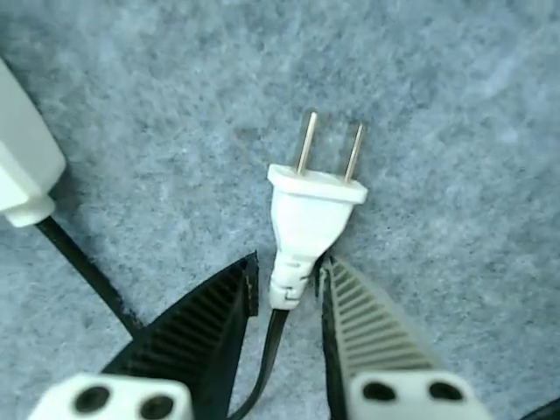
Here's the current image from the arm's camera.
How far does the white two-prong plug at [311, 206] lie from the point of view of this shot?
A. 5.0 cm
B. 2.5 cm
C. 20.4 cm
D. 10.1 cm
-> D. 10.1 cm
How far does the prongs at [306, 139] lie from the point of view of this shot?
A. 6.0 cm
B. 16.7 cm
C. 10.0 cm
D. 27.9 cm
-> C. 10.0 cm
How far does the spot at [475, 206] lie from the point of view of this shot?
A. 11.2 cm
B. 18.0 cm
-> A. 11.2 cm
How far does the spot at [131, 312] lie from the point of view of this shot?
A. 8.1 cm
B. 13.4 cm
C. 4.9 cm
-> B. 13.4 cm
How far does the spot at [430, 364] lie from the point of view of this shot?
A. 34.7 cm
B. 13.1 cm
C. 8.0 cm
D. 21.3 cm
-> C. 8.0 cm
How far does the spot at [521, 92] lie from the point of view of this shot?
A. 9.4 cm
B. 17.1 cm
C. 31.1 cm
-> A. 9.4 cm
